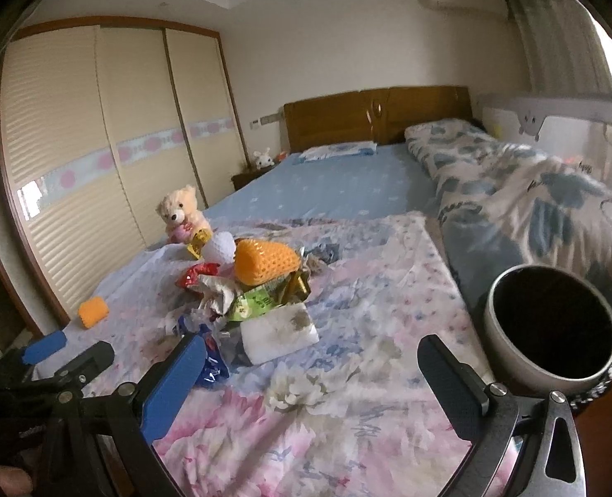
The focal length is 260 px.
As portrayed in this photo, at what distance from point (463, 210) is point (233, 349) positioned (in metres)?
0.474

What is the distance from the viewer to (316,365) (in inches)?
9.60

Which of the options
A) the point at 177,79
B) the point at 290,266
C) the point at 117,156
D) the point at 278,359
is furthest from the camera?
the point at 177,79

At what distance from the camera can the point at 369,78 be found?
194.6 centimetres

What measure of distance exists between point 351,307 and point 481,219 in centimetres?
31.7

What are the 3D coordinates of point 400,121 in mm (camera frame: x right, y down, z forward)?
(848, -1168, 2002)

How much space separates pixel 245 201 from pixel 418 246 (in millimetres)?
1027

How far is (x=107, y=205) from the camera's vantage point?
4.116ft

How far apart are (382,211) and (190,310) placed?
0.653 meters

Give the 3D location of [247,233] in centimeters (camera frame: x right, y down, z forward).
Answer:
(-17.2, -4.6, 74.4)

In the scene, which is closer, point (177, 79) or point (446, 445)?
point (446, 445)

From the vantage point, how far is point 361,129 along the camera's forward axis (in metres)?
2.161

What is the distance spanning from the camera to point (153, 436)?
54 mm

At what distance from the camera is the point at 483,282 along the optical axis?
0.333 meters

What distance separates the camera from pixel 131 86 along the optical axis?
50.53 inches

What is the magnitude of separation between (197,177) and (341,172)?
1359 millimetres

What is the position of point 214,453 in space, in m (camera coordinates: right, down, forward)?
(-0.085, 0.184, 0.164)

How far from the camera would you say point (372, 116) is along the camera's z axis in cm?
206.9

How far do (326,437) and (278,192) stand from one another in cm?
123.1

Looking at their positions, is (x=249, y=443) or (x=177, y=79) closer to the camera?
(x=249, y=443)

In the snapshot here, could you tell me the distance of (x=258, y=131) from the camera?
2.543m

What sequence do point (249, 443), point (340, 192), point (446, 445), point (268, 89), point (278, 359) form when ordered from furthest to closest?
point (268, 89) → point (340, 192) → point (278, 359) → point (249, 443) → point (446, 445)

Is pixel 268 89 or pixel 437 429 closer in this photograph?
pixel 437 429
